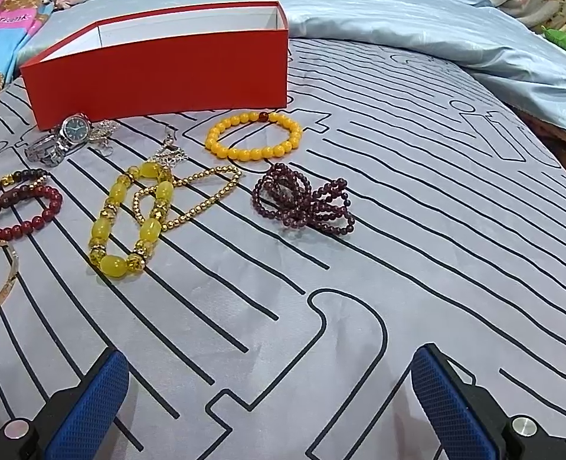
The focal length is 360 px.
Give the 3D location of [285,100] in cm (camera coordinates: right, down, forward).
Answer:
(0.2, -10.3, 28.0)

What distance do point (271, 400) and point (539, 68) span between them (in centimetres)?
61.2

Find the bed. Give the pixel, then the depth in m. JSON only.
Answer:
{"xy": [446, 268], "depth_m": 0.166}

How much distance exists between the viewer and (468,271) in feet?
0.54

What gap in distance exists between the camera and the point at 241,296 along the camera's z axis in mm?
155

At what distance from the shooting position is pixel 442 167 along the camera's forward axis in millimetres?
228

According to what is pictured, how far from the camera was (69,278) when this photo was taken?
0.16 meters

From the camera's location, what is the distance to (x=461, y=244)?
0.18 m

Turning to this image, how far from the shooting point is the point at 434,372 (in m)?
0.10

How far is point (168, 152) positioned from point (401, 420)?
21.2 centimetres

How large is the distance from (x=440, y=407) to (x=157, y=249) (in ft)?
0.47

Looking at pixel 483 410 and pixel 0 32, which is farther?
pixel 0 32

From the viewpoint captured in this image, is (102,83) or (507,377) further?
(102,83)

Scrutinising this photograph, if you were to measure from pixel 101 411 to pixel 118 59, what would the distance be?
0.822 feet

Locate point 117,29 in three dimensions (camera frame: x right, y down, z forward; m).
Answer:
(-0.201, -0.252, 0.370)

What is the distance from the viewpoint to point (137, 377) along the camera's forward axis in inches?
4.90

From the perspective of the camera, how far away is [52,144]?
254 millimetres

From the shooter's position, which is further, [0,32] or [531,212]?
[0,32]
